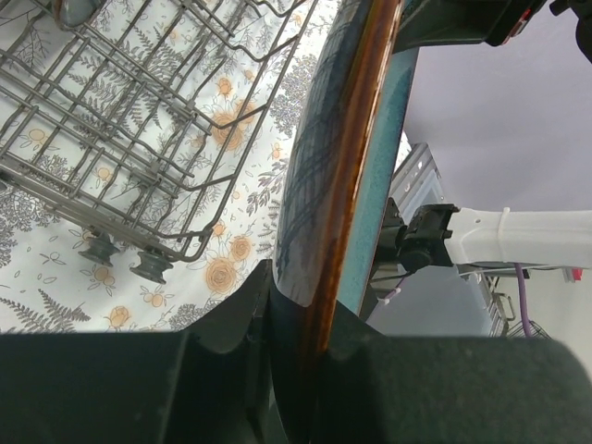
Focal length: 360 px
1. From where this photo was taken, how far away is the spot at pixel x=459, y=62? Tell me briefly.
The spot at pixel x=459, y=62 has a depth from the camera of 621 millimetres.
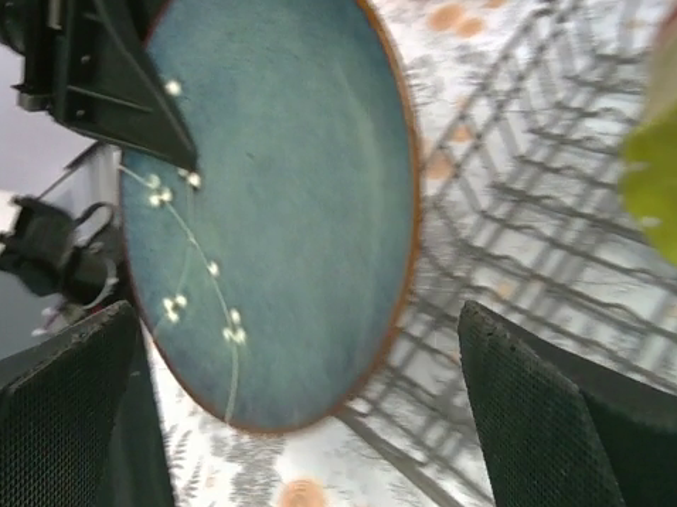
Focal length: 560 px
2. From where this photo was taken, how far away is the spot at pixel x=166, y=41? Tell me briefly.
The spot at pixel x=166, y=41 has a depth from the camera of 271 millimetres.
